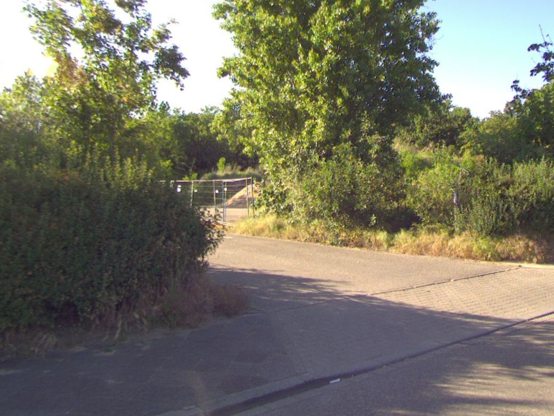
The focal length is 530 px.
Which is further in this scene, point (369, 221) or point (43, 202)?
point (369, 221)

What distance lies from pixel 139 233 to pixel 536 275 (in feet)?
24.9

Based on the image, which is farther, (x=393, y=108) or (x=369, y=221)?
(x=393, y=108)

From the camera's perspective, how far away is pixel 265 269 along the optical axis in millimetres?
9938

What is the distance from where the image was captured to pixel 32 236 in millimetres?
5140

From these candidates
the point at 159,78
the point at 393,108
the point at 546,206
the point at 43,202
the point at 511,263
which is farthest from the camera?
the point at 393,108

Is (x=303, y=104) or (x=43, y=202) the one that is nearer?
(x=43, y=202)

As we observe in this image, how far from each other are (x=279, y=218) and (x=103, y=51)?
40.7 feet

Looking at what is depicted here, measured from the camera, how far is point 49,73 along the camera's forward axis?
7.02 m

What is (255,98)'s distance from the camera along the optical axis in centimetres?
1808

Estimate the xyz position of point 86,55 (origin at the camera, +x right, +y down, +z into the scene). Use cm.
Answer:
(-251, -194, 691)

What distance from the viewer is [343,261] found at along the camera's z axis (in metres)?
11.0

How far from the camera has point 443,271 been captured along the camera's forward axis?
389 inches

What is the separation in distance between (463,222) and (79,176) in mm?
9295

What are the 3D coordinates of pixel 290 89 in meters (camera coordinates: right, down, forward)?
(0.42, -3.61, 16.62)

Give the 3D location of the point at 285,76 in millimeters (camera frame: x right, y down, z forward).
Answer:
(295, -4216, 17486)

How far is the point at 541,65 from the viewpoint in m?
14.8

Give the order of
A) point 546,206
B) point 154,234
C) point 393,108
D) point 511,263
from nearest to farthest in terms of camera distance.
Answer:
1. point 154,234
2. point 511,263
3. point 546,206
4. point 393,108

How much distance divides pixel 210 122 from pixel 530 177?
15.1 metres

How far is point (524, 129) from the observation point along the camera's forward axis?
46.6 ft

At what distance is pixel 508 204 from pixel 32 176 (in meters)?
10.2

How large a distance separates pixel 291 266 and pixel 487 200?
5083 millimetres

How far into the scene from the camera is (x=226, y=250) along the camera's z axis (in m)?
12.7
